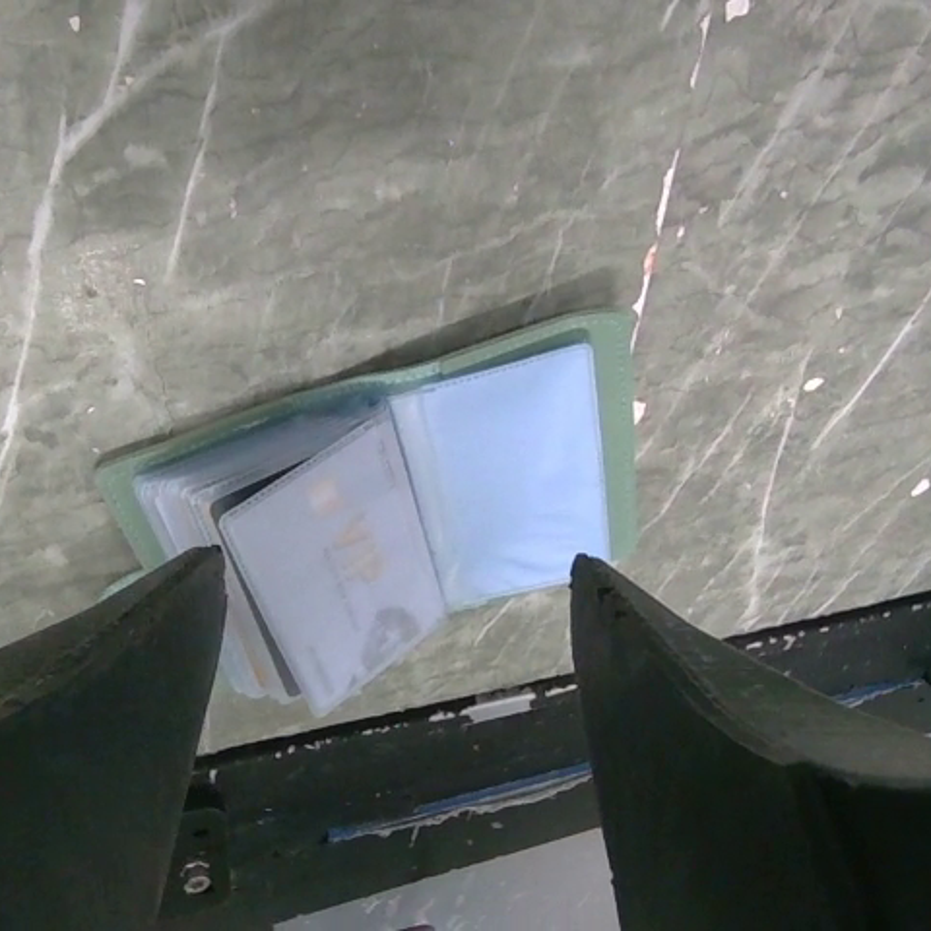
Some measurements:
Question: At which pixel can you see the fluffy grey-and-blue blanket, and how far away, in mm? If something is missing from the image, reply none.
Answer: none

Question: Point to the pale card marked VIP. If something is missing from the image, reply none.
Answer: [330, 559]

